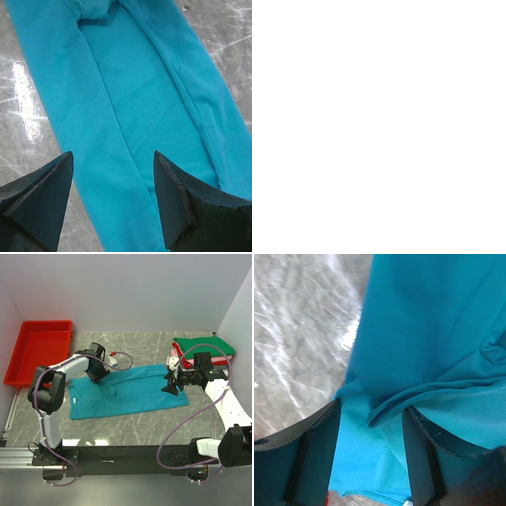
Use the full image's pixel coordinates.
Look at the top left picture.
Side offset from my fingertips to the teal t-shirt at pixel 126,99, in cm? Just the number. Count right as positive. 1.4
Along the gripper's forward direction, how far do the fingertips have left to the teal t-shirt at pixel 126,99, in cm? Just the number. 16.3
